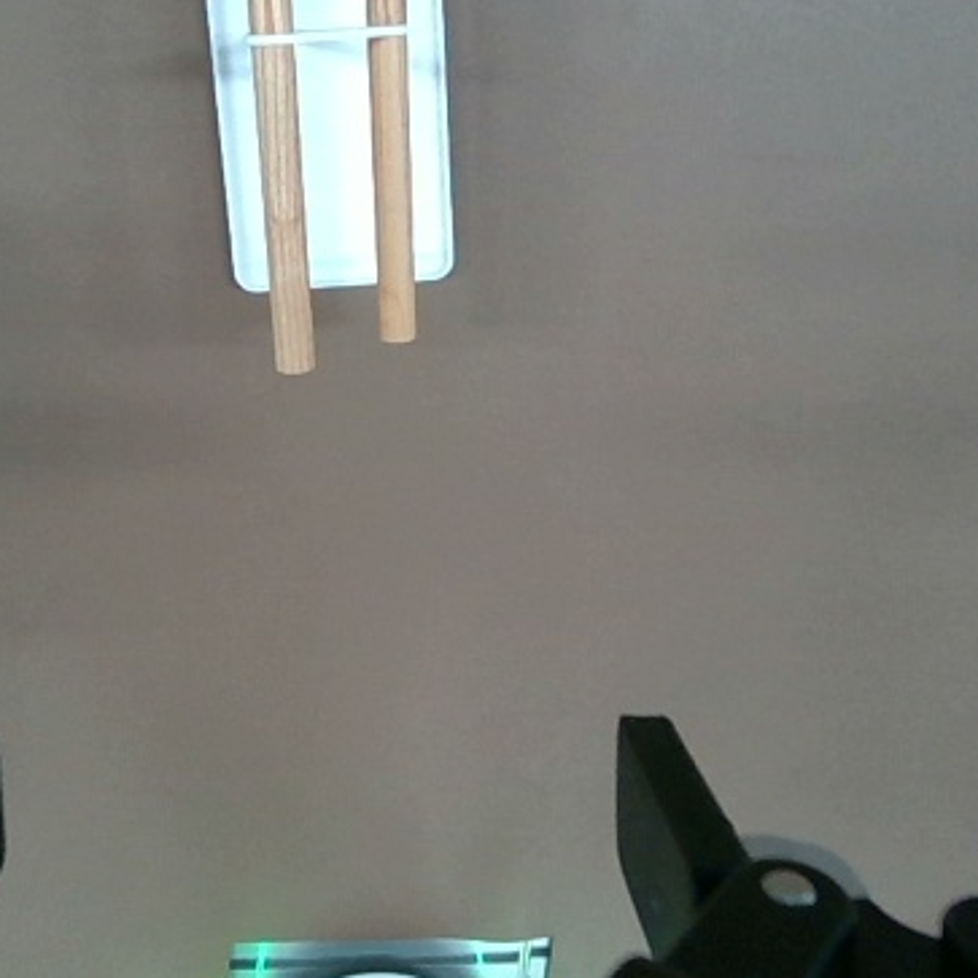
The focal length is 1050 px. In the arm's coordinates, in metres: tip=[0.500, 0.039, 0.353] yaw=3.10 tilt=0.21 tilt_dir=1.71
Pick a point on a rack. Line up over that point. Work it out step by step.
Rack: pixel (319, 39)
Spot straight below the gripper: (326, 269)
Error right in the image ≈ 0.002 m
Error up in the image ≈ 0.103 m
Image right, in the arm's axes = (cos(yaw), sin(yaw)) = (cos(3.10), sin(3.10)) = (-0.999, 0.042)
Image up, in the arm's axes = (-sin(yaw), cos(yaw)) = (-0.042, -0.999)
Move = error right × image right + error up × image up = 0.002 × (-0.999, 0.042) + 0.103 × (-0.042, -0.999) = (-0.006, -0.103) m
New position = tip + move = (0.500, 0.039) + (-0.006, -0.103) = (0.494, -0.064) m
Distance to move = √((-0.006)² + (-0.103)²) = 0.103 m
Lined up before moving (within 0.02 m)? 0.103 ≥ 0.02, so no
